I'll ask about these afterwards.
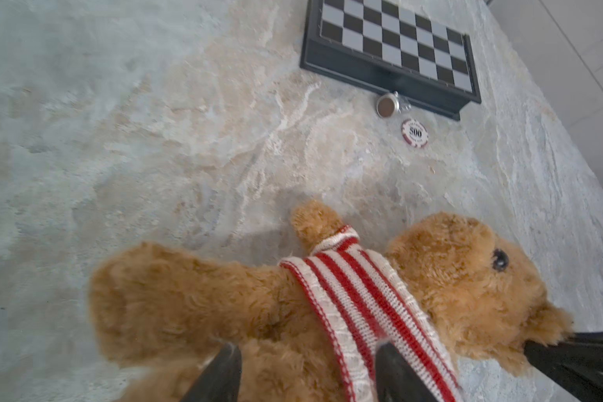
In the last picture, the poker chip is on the right.
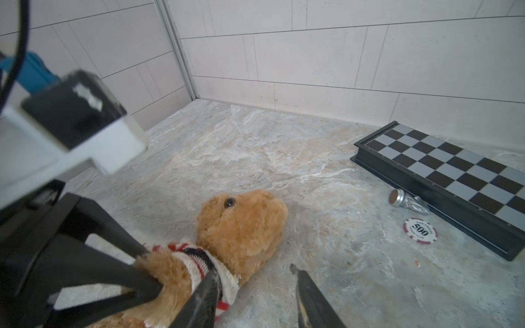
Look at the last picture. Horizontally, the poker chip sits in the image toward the right.
